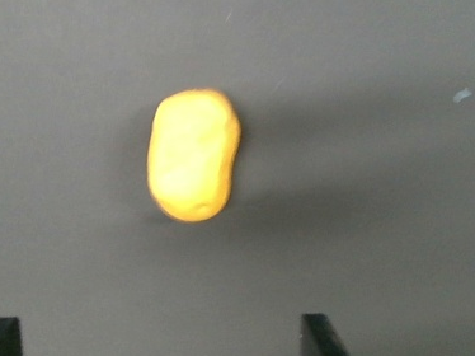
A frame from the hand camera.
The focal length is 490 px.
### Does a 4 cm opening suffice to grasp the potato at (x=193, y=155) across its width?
No

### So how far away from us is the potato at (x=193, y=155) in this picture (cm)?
The potato at (x=193, y=155) sits about 32.4 cm away.

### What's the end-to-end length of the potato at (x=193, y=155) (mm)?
91 mm, roughly.

